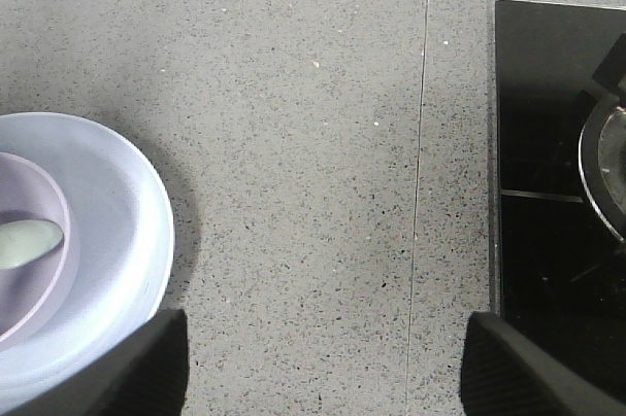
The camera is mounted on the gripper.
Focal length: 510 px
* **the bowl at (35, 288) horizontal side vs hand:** left
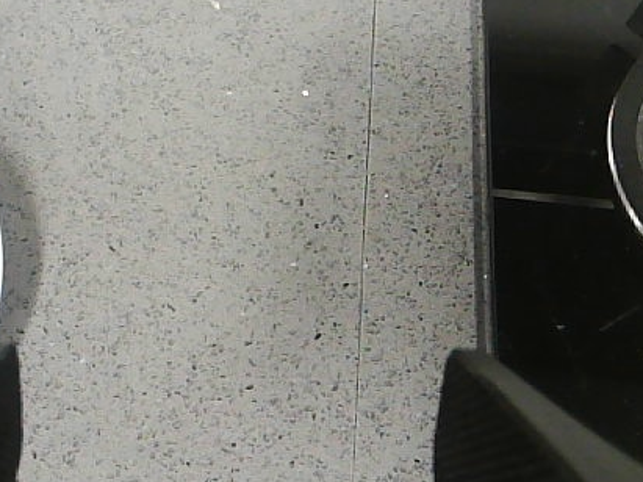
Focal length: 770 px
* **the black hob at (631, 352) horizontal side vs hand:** right
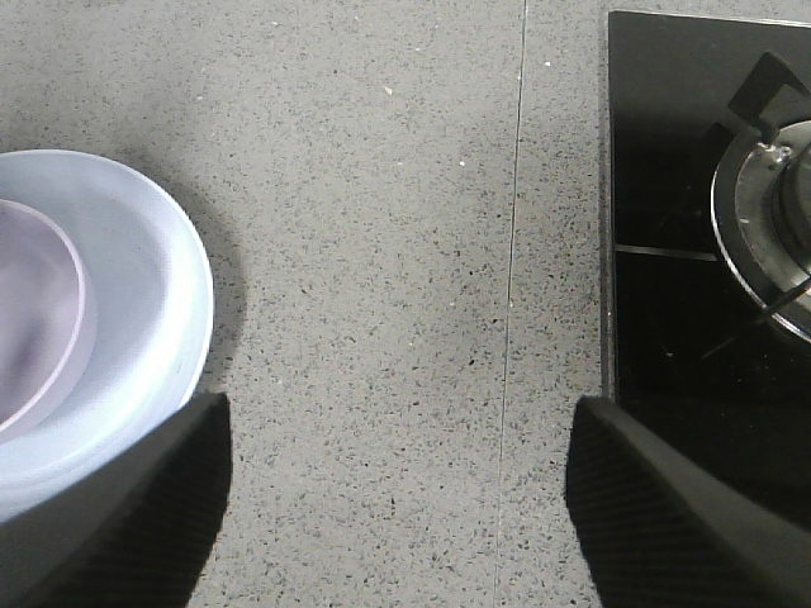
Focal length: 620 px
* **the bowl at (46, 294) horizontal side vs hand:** left
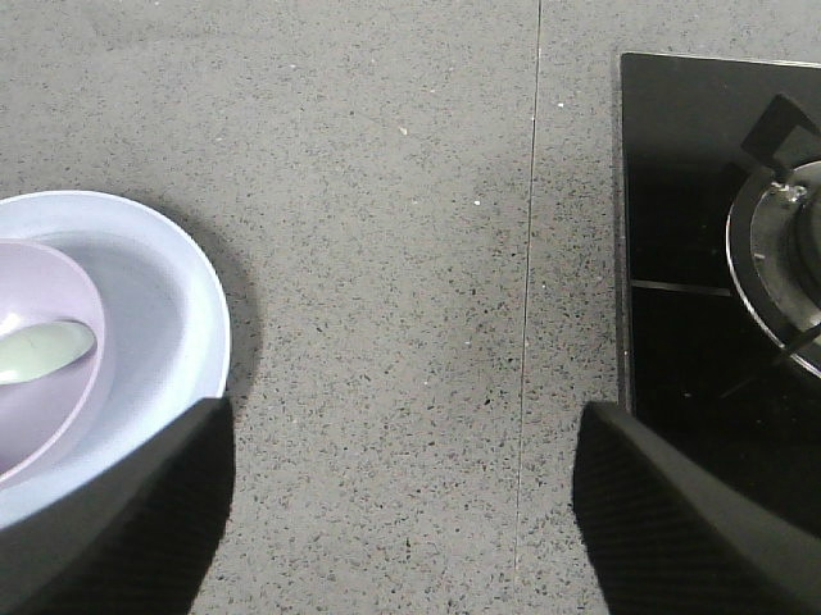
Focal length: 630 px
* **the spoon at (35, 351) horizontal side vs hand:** left
